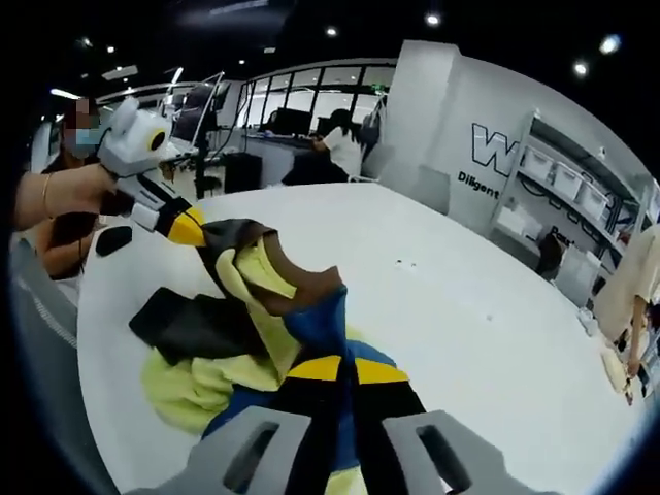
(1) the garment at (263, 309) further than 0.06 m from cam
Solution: yes
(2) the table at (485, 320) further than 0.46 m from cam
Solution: no
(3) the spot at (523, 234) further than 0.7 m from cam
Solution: yes
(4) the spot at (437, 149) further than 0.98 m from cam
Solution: yes
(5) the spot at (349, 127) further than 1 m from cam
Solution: yes
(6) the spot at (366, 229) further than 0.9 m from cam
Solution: no
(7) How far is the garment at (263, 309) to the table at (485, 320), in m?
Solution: ~0.39 m
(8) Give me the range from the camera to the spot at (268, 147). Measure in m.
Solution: ~2.05 m
